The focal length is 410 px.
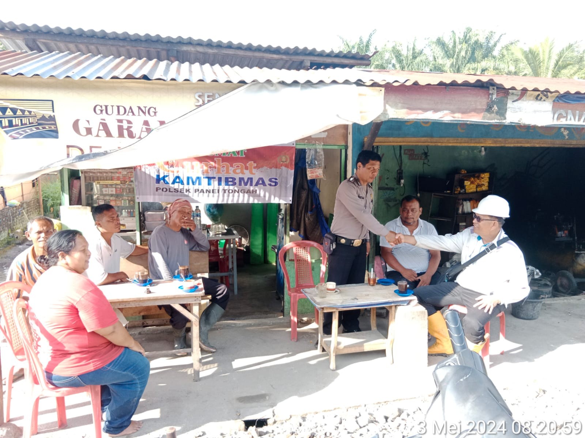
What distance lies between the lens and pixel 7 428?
2.88 metres

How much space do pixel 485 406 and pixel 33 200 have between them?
50.5ft

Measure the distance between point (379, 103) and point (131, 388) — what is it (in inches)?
116

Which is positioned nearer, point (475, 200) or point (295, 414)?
point (295, 414)

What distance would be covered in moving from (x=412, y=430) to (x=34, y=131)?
12.4 ft

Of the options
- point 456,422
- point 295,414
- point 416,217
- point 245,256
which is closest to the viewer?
point 456,422

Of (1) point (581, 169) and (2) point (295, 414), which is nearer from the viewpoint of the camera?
(2) point (295, 414)

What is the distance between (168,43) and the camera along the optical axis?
5887mm

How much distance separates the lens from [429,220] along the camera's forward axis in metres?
7.46

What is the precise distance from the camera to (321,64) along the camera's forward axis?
22.1ft

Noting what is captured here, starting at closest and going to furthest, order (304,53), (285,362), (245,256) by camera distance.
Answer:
(285,362), (304,53), (245,256)

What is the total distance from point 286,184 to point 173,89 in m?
1.83

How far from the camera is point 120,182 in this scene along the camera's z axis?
5109 millimetres

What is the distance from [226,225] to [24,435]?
5.91 meters

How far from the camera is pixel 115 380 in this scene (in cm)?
271

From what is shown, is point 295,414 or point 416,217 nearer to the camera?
point 295,414

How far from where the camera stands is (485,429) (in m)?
1.02

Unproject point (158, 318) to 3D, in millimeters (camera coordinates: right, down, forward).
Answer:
(-1654, 1225, 5008)

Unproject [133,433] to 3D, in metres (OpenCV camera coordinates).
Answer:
(-1.15, 1.54, 2.92)

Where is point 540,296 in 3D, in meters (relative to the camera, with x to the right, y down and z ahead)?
(3.18, 0.99, 5.19)

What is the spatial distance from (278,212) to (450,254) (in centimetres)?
307

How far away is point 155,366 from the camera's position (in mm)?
3955

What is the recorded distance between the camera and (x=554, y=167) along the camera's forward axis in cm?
755
